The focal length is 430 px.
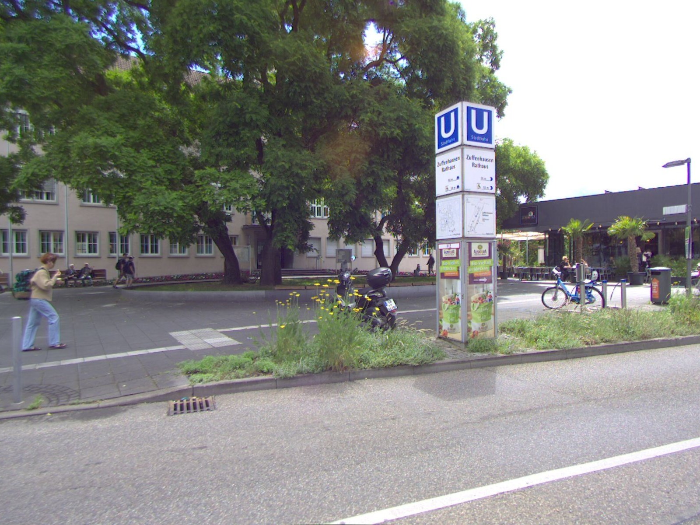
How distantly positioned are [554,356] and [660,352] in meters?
2.05

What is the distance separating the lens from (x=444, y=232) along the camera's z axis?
7.64 meters

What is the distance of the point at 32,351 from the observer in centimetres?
717

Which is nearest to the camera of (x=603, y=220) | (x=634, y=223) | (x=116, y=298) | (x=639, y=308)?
(x=639, y=308)

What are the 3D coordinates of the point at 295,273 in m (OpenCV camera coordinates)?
(-3.99, 0.75, 31.53)

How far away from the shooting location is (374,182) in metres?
12.7

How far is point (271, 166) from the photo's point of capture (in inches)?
448

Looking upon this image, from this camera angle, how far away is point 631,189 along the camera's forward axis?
21399 mm

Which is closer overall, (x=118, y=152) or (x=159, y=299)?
(x=118, y=152)

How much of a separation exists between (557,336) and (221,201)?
27.0ft

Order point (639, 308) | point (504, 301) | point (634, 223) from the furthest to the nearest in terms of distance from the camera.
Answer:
point (634, 223) > point (504, 301) > point (639, 308)

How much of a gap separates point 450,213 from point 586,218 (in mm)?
18693

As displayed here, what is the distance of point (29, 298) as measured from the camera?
281 inches

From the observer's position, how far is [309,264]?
36999mm

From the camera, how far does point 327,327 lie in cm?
569

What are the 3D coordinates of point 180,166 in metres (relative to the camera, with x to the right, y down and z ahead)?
(-4.82, -2.64, 12.19)

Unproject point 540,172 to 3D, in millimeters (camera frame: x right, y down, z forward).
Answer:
(9292, -4240, 21216)

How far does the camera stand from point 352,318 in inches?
230

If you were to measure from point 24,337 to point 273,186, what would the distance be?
6.28 m

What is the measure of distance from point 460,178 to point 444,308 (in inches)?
86.2

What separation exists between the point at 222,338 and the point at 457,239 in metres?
4.58

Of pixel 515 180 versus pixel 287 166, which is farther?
pixel 515 180

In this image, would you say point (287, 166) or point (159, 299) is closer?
point (287, 166)
